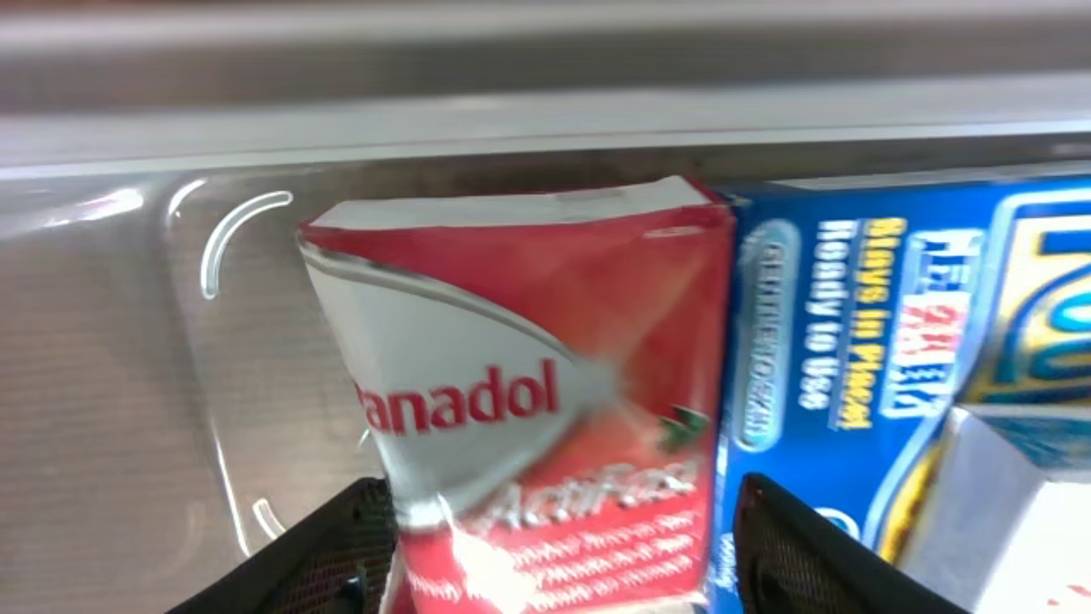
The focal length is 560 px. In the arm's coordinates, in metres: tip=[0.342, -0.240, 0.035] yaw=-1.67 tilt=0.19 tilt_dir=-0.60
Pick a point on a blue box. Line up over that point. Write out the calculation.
Blue box: at (911, 287)
Where the gripper would land: (542, 504)
Gap right in the picture ≈ 0.067 m
Gap up in the picture ≈ 0.036 m
Picture right, in the arm's axes = (cos(yaw), sin(yaw)) = (cos(-1.67), sin(-1.67)) = (-0.099, -0.995)
Picture up, in the arm's axes = (-sin(yaw), cos(yaw)) = (0.995, -0.099)
Move = gap right × picture right + gap up × picture up = 0.067 × (-0.099, -0.995) + 0.036 × (0.995, -0.099) = (0.029, -0.070) m
Goal = tip + move = (0.342, -0.240) + (0.029, -0.070) = (0.371, -0.310) m
Distance to move = √(0.029² + (-0.070)²) = 0.076 m
Lined up already (within 0.02 m)? 0.076 ≥ 0.02, so no
